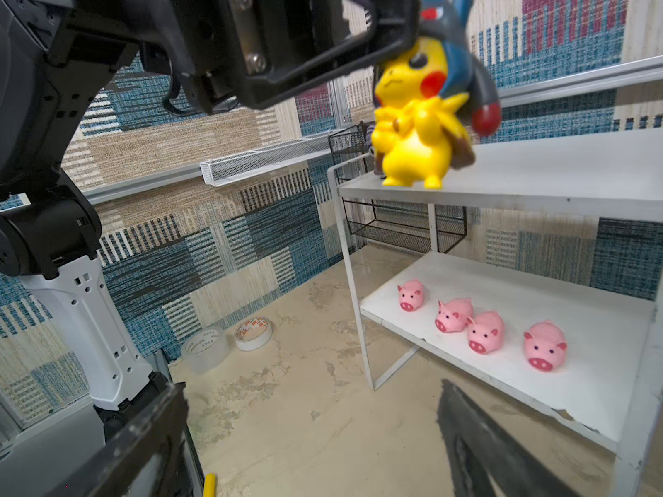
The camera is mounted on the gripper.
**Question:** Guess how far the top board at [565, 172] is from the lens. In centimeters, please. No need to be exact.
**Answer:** 22 cm.

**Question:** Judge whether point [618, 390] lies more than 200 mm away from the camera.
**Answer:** Yes.

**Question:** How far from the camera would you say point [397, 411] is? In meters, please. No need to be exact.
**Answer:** 0.45 m.

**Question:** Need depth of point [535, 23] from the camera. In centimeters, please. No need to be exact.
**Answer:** 51 cm.

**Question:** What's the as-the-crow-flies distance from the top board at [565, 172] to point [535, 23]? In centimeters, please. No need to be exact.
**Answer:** 47 cm.

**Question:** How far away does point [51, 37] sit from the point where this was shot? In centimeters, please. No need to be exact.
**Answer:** 17 cm.

